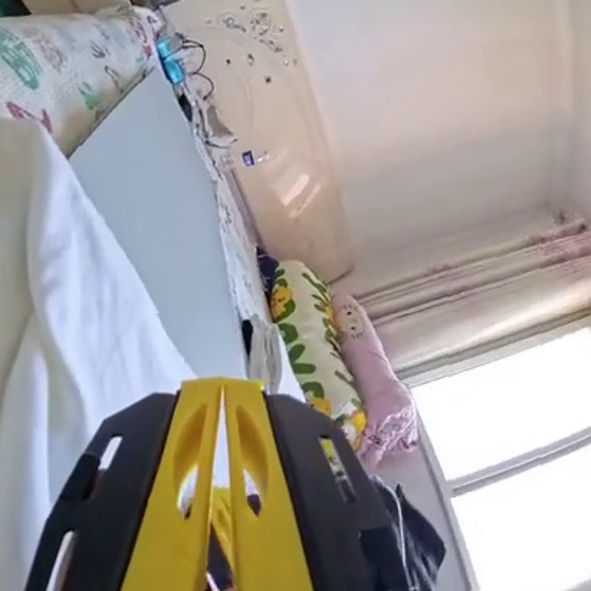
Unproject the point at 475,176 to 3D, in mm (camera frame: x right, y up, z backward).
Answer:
(1215, 824, -2590)

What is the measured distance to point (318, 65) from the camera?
202.8 cm

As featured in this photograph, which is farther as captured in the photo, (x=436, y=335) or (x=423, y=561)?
(x=436, y=335)

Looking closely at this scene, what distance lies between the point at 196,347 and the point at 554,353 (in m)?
2.633

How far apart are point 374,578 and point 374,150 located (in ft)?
8.401

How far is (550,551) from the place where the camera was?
1501 mm

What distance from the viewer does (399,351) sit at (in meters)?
2.258

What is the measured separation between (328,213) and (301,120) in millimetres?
643

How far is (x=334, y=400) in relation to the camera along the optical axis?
57.82 inches

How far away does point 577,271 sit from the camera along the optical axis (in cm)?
236.8

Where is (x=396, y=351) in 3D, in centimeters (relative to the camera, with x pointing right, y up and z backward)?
(57.6, -30.3, -226.0)

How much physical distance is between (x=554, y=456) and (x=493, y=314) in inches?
34.40

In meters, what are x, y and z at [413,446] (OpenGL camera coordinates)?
(0.570, -0.679, -1.768)

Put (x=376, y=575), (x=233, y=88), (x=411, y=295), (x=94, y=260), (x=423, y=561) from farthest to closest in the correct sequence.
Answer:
1. (x=411, y=295)
2. (x=233, y=88)
3. (x=423, y=561)
4. (x=94, y=260)
5. (x=376, y=575)

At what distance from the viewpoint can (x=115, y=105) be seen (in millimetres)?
504

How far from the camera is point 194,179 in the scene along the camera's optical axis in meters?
0.977

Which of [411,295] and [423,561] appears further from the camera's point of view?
[411,295]

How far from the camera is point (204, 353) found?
483mm

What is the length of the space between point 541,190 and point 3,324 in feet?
10.920

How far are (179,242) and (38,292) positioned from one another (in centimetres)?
40.6

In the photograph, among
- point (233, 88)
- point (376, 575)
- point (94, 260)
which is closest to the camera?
point (376, 575)

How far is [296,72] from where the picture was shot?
197.8 cm

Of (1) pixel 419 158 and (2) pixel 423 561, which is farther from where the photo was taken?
(1) pixel 419 158
